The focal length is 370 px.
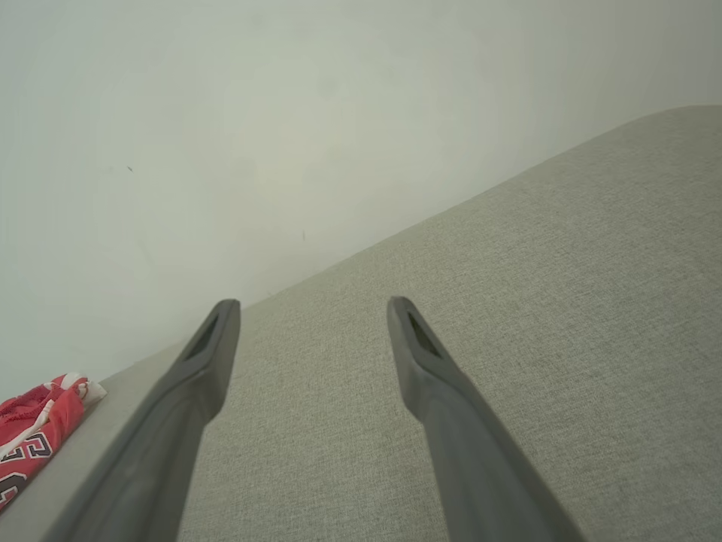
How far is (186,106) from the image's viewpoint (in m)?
0.541

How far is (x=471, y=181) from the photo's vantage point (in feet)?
2.034

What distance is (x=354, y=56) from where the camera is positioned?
52.6cm

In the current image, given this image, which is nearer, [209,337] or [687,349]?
[209,337]

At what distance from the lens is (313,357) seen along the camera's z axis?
324mm

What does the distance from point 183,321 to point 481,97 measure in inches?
26.38

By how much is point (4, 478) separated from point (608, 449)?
57.9 cm

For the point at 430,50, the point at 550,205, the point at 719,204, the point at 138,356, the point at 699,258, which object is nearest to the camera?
the point at 699,258

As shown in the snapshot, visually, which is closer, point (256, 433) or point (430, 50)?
point (256, 433)

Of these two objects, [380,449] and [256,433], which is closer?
[380,449]

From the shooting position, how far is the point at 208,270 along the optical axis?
2.209 feet

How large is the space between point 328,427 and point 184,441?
0.201m

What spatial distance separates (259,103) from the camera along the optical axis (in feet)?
1.792

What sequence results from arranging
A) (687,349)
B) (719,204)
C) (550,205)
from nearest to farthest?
(687,349) < (719,204) < (550,205)

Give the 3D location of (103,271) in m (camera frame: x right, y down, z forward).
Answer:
(-0.496, 0.001, 0.664)

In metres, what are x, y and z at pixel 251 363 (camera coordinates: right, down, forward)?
(-0.111, 0.094, 0.367)

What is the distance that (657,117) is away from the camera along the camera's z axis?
16.73 inches

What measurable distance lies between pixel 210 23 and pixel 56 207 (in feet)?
1.384

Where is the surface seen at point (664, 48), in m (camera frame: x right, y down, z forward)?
(0.432, -0.317, 0.544)

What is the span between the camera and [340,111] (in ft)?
1.834

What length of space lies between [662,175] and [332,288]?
0.312 metres

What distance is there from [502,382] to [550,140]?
50.3cm

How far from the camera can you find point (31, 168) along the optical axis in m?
0.569
